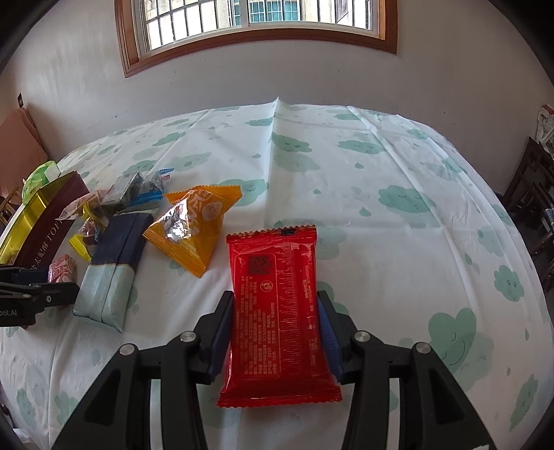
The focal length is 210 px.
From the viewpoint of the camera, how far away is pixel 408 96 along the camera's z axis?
2.596 feet

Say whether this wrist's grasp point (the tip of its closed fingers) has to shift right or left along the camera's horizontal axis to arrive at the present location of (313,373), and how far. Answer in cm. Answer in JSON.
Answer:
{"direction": "right", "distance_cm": 1.8}

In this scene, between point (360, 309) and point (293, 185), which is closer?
point (360, 309)

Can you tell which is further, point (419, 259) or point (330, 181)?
point (330, 181)

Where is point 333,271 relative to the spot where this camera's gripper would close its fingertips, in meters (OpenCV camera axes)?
(0.041, -0.015, 0.013)

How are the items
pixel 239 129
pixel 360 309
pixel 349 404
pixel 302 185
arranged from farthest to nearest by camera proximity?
pixel 239 129
pixel 302 185
pixel 360 309
pixel 349 404

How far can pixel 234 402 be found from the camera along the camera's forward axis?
7.9cm

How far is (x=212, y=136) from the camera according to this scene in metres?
0.311

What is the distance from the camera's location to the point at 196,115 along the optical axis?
1.401 feet

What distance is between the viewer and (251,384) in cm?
8.4

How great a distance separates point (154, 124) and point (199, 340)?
1.852 ft

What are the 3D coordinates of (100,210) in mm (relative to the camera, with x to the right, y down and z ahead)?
(-189, -32, 176)

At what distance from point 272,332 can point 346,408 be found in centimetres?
6.3

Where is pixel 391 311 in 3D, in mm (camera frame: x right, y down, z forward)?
(78, 47, 118)

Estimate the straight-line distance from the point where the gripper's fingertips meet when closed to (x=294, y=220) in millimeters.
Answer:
71

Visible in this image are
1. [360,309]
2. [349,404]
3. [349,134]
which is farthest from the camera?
[349,134]

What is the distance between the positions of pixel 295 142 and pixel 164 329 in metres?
0.268

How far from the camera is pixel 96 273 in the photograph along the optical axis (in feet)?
0.417

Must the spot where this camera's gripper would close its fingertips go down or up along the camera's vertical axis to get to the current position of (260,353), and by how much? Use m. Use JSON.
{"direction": "down", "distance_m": 0.019}

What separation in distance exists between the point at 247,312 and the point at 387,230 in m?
0.132

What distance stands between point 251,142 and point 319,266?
0.216 metres

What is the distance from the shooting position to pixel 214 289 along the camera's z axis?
0.137 m

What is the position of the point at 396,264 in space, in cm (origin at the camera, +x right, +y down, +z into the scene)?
(9.3, 1.9, 14.1)

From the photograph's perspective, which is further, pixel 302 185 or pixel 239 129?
pixel 239 129

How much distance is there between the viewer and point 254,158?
9.78 inches

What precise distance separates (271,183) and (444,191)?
216 millimetres

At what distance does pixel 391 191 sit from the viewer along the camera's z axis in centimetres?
19.7
